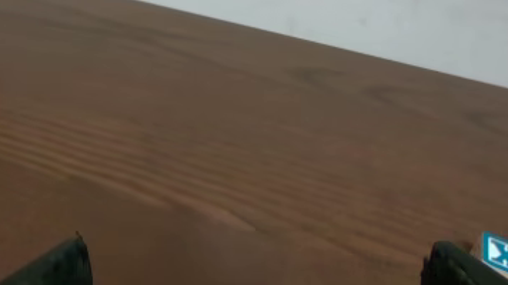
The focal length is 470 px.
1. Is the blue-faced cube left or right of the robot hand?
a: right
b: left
a
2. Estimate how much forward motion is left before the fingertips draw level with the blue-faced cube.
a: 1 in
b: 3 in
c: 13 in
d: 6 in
d
